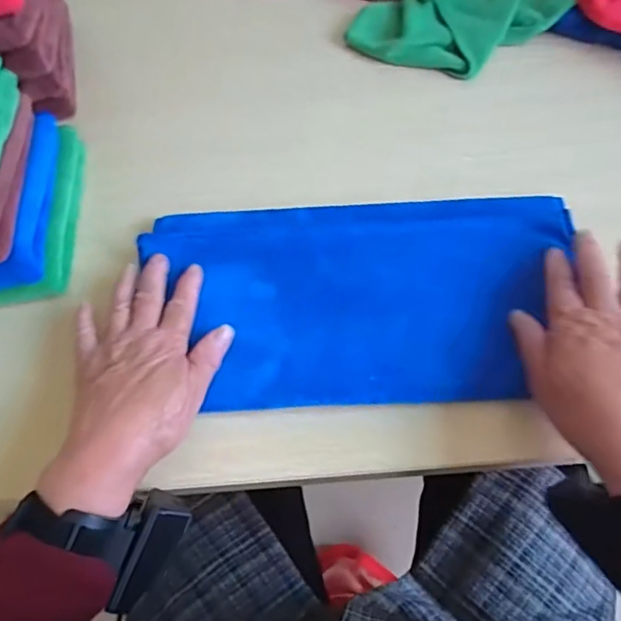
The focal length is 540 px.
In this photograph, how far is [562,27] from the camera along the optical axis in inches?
21.60

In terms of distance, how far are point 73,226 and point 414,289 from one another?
0.291 metres

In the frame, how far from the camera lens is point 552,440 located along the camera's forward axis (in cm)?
35.9

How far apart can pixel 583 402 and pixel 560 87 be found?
35.1cm

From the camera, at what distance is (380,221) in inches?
17.19

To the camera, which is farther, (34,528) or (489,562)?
(489,562)

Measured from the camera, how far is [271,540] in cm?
50.2

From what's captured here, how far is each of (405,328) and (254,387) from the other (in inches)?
4.63

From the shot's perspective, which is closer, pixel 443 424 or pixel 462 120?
pixel 443 424

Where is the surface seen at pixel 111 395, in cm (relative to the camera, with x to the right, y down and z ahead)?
(-12.4, 5.3, 33.7)

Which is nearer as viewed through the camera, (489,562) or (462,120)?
(489,562)

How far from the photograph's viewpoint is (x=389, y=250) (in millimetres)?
424

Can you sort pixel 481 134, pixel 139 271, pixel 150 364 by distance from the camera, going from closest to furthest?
pixel 150 364 < pixel 139 271 < pixel 481 134

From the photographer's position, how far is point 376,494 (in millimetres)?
1097

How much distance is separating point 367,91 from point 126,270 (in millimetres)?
293

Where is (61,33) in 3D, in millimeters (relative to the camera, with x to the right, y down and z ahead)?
(-251, -278, 546)

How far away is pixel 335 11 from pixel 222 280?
0.359 metres

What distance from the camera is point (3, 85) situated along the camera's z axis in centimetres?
41.5

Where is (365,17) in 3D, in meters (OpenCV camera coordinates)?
(0.057, -0.305, 0.566)

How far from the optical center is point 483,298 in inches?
15.72

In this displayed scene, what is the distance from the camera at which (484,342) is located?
0.387 metres

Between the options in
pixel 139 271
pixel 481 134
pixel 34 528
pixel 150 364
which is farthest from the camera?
pixel 481 134

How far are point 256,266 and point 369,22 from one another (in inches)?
12.24
